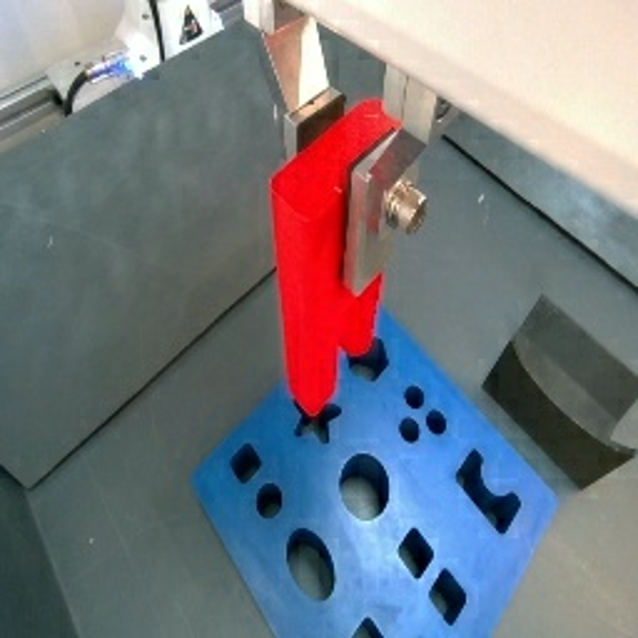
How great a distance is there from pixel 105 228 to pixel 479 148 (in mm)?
514

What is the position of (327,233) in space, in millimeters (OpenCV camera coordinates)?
(5, -21, 124)

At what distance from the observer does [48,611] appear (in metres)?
0.320

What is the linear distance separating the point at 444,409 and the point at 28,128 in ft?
2.412

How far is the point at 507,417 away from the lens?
0.416m

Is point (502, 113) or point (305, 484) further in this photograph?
point (305, 484)

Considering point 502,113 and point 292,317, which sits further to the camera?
point 292,317

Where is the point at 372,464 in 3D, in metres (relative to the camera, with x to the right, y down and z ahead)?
(0.056, 0.098, 0.356)

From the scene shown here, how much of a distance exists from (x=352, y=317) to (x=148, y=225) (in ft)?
0.986

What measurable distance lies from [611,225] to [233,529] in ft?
1.733

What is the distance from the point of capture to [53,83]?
2.168 feet

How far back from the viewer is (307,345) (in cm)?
15.8

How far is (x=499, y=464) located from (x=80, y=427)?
404 mm

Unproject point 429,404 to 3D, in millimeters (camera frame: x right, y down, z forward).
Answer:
(112, 59, 368)

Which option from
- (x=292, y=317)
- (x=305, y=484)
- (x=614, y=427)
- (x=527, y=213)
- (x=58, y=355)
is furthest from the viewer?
(x=527, y=213)

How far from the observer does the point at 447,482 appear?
1.107 feet

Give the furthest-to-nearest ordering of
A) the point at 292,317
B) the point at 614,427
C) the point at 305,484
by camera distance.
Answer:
the point at 614,427 > the point at 305,484 > the point at 292,317

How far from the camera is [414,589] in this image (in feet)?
0.992

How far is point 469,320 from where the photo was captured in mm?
468

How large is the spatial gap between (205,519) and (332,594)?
0.137 meters

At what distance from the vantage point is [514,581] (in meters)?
0.305

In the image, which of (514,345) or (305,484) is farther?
(514,345)

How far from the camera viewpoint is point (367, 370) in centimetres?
43.2
